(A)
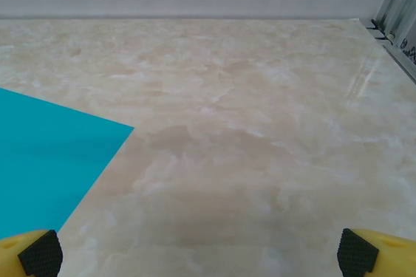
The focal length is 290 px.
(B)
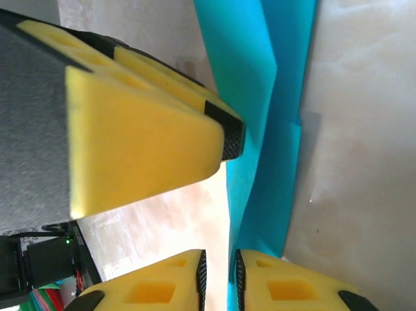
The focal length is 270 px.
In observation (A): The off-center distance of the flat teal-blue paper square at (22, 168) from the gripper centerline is 137 mm to the left.
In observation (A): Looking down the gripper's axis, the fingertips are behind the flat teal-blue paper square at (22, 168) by 120 mm.
